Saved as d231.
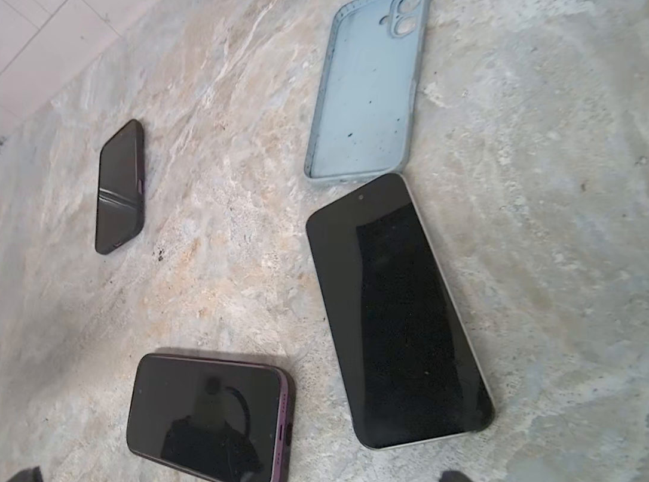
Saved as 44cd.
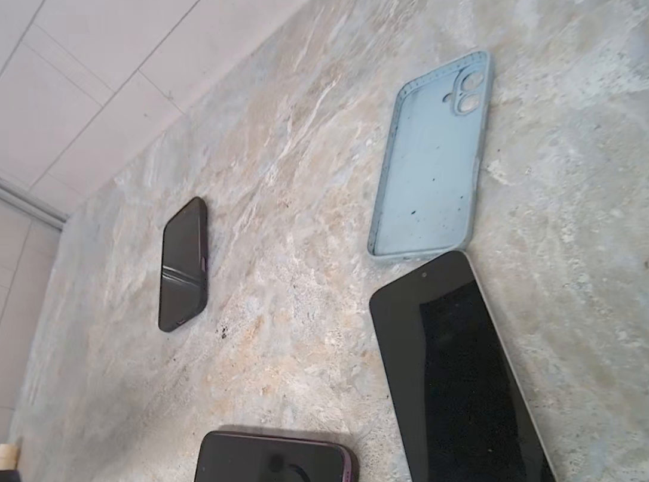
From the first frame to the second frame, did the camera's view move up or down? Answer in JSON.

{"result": "up"}

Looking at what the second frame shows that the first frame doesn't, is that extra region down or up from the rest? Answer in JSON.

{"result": "up"}

